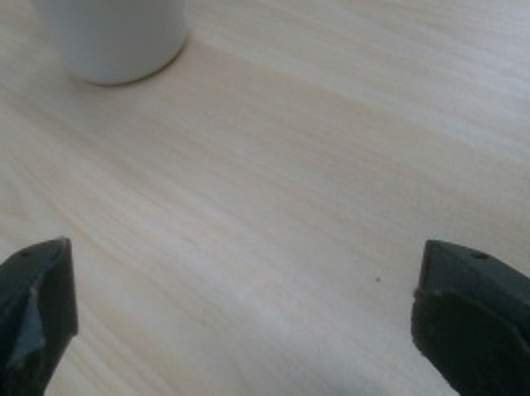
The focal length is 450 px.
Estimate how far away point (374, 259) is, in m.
0.154
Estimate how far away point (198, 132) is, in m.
0.201
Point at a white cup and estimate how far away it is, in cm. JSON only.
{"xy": [118, 23], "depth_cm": 19.9}
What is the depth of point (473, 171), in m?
0.165
